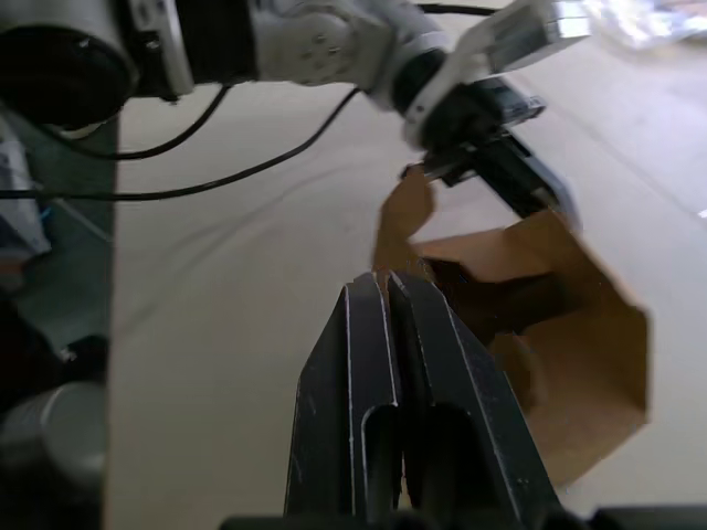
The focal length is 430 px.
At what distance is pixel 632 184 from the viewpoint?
0.31 metres

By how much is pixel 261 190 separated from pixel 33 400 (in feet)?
0.68

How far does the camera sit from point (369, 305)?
7.7 cm

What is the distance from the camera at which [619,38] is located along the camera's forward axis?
455 millimetres

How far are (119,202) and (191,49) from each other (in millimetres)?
153

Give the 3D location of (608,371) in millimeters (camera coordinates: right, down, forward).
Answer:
(79, 34, 139)

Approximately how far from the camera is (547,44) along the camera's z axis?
0.19 meters

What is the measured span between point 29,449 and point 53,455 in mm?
15

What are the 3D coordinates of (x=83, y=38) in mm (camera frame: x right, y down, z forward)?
(-119, -98, 184)

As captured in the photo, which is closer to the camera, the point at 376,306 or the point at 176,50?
the point at 376,306

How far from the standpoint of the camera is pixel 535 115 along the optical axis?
9.84 inches

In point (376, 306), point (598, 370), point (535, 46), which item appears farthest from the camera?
point (535, 46)

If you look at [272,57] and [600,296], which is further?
[272,57]

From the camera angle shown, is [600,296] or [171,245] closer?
[600,296]

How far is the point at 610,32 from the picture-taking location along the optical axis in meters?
0.46

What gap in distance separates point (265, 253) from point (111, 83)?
12.6 cm

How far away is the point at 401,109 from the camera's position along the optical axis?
0.26 meters

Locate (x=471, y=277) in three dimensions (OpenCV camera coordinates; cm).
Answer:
(4.6, 0.5, 17.9)

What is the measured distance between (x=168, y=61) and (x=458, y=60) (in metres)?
0.15

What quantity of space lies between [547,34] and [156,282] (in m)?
0.25

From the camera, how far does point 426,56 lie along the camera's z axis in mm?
242

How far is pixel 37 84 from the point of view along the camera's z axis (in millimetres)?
192

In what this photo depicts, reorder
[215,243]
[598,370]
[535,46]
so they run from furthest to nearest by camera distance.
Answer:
[215,243], [535,46], [598,370]
